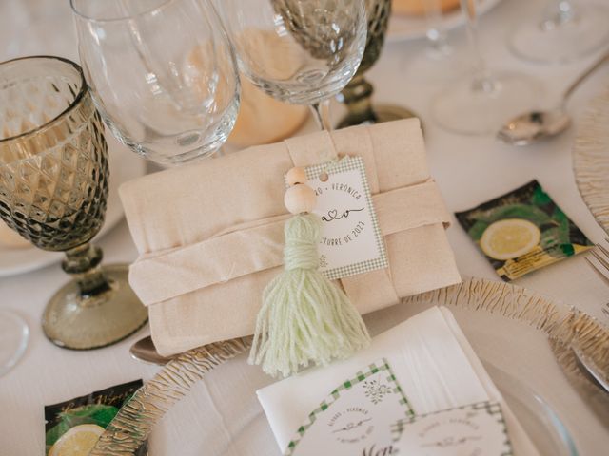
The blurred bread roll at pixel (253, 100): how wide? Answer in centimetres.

Roughly 8.3 cm.

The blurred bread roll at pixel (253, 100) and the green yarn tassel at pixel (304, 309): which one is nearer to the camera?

The green yarn tassel.

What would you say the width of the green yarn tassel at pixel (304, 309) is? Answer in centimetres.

Roughly 6.0 cm.

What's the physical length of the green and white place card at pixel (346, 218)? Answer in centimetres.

Roughly 7.4 cm.

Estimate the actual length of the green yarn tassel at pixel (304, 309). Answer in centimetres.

Roughly 9.3 cm.

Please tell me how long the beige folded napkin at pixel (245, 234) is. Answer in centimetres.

Roughly 20.6 cm.

